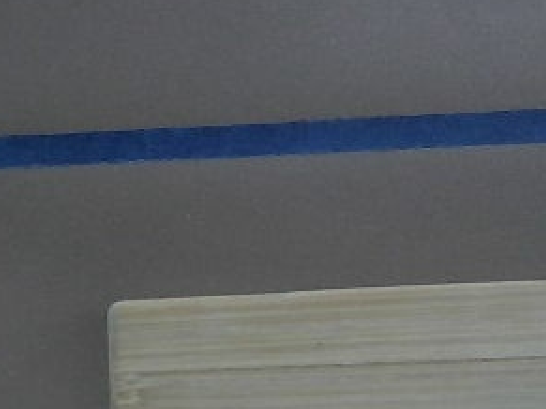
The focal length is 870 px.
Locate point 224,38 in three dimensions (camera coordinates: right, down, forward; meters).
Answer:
(-0.015, -0.050, 0.262)

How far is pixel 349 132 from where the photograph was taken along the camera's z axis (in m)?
0.256

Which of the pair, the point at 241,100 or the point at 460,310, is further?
the point at 241,100

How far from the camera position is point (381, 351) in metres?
0.234

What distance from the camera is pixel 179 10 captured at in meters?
0.264

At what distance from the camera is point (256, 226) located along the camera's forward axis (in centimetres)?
25.6

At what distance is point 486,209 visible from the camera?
25.0cm

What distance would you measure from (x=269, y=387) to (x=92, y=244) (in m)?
0.070

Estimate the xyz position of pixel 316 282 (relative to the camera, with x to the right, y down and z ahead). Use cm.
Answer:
(1.3, 2.3, 25.3)

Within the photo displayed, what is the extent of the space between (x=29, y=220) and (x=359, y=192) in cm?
10.0

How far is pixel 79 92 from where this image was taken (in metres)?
0.265

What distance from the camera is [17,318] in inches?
10.28

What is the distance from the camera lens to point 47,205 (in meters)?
0.263

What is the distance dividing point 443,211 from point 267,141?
56mm

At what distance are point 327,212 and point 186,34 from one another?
0.069 m

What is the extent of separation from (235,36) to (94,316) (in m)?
0.094

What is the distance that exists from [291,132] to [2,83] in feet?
0.297

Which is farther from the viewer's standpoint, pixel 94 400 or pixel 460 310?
pixel 94 400

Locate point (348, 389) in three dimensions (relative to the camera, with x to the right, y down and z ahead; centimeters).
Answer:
(2.0, 5.0, 23.4)

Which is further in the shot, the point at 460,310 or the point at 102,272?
the point at 102,272

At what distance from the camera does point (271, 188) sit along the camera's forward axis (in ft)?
0.843
